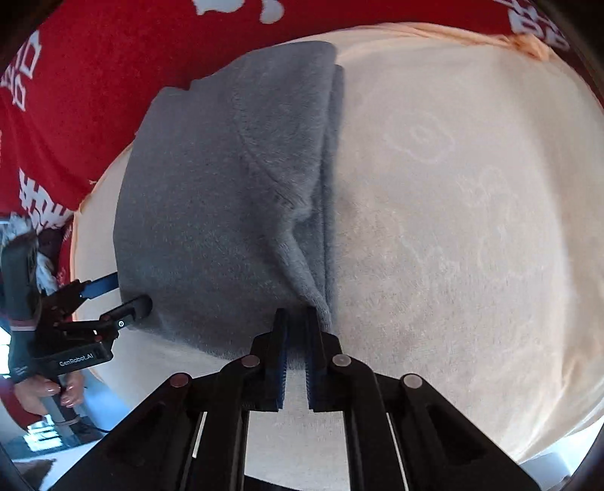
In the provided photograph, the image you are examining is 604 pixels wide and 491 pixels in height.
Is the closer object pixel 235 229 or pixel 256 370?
pixel 256 370

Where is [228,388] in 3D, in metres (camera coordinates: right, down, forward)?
(-0.023, 0.043, 0.064)

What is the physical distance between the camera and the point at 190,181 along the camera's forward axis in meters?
0.168

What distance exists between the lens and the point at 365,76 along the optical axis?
0.540ft

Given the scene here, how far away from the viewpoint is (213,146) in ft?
0.542

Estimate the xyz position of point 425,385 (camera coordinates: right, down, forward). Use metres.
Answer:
(0.045, 0.046, 0.064)

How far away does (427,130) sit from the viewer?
0.139m

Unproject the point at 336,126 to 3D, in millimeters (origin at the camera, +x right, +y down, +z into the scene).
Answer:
(31, -106, 166)

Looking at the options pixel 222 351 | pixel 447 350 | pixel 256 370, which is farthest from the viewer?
pixel 222 351

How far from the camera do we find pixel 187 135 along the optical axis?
0.182 m

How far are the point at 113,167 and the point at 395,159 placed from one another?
0.558 meters

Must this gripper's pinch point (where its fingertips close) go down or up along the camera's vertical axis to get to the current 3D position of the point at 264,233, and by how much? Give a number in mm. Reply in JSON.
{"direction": "up", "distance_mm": 51}

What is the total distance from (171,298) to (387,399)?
0.547 feet

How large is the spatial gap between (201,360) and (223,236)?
0.386ft

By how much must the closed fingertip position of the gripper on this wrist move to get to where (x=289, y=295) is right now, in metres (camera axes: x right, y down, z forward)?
(-0.007, -0.013, 0.010)

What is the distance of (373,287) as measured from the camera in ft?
0.463

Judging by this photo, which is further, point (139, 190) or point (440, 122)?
point (139, 190)

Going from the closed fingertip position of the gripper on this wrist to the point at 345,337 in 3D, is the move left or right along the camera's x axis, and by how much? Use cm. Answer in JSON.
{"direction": "right", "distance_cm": 2.9}

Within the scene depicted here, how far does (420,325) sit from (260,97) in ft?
0.674

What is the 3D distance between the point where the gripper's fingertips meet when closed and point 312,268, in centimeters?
3.4

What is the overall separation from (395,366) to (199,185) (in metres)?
0.192

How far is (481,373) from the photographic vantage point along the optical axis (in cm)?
10.2

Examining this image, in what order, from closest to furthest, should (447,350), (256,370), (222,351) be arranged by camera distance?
(256,370) → (447,350) → (222,351)

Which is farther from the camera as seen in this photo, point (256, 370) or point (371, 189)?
point (371, 189)

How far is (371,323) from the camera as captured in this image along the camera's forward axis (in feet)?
0.454

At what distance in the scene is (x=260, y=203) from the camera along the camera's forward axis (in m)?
0.146

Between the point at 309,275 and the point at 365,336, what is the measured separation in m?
0.054
